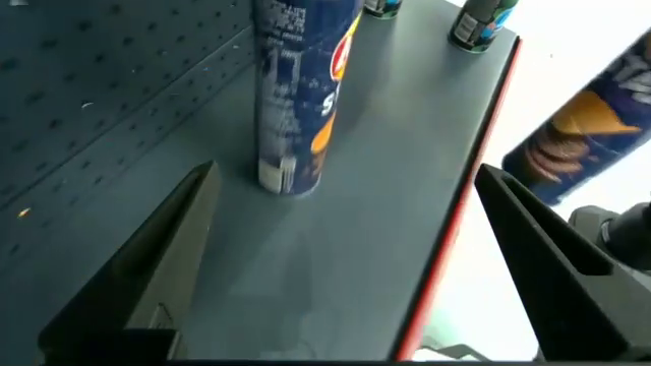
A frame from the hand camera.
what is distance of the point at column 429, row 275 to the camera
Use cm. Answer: Close to 30.5 cm.
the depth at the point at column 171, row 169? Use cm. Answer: Approximately 33.0 cm.
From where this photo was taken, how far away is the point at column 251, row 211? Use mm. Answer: It's 315 mm away.
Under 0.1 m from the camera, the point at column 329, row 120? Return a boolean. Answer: False
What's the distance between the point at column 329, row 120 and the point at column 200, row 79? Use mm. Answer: Estimated: 185 mm.
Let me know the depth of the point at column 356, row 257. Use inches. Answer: 11.9 in.
